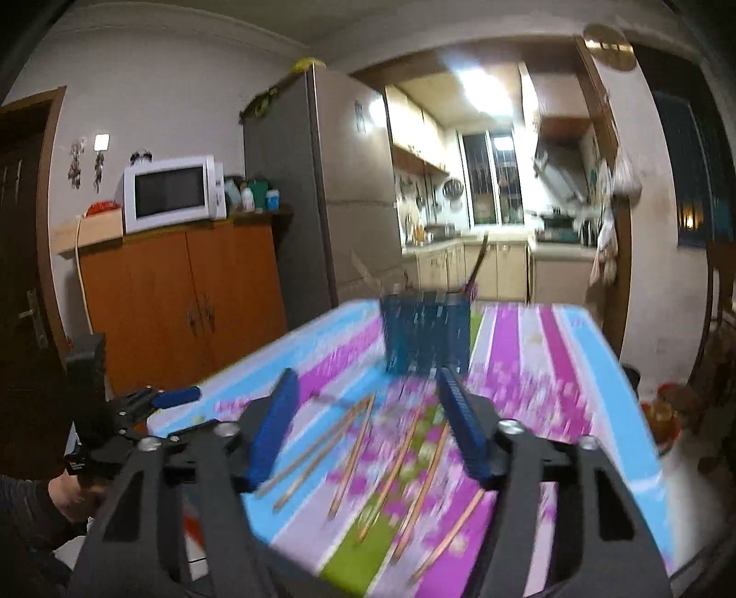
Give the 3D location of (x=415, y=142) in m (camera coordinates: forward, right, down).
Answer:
(2.284, 0.423, -1.494)

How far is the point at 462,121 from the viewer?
2913mm

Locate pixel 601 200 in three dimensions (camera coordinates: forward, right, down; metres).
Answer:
(1.176, 1.397, -0.625)

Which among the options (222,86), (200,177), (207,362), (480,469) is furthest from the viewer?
(222,86)

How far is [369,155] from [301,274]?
67.1 cm

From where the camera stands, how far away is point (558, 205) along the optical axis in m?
2.587

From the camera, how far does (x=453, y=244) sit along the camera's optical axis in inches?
108.86

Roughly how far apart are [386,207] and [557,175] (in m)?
1.834

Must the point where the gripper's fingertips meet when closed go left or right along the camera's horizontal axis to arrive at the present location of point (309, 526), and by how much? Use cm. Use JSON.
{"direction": "left", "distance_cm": 5.8}

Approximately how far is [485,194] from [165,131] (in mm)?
3537

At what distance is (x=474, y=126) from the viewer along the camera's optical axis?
9.802ft

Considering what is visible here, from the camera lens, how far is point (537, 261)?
4.876 feet

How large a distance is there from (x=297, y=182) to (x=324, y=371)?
3.023 ft

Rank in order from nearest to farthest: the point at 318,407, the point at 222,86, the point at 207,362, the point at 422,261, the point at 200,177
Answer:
the point at 318,407 < the point at 200,177 < the point at 207,362 < the point at 222,86 < the point at 422,261

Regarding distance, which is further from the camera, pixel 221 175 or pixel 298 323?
pixel 298 323

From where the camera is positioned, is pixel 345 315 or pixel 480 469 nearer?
pixel 480 469

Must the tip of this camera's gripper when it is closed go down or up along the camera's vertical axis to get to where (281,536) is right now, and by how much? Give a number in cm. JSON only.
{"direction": "down", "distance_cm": 18.2}

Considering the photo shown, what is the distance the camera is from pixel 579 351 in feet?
1.420

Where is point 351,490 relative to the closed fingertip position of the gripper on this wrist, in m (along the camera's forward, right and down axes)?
(0.120, -0.020, 0.158)

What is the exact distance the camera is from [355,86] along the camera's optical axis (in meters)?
1.108

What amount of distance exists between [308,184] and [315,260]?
326 millimetres

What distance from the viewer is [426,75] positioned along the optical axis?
1.430 meters

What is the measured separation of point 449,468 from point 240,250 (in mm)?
1042

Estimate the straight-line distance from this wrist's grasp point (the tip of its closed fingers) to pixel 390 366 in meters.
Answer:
0.356

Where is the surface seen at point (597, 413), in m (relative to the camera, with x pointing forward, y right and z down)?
(0.269, 0.311, 0.148)

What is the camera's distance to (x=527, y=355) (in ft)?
1.523

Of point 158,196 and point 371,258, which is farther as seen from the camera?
point 371,258
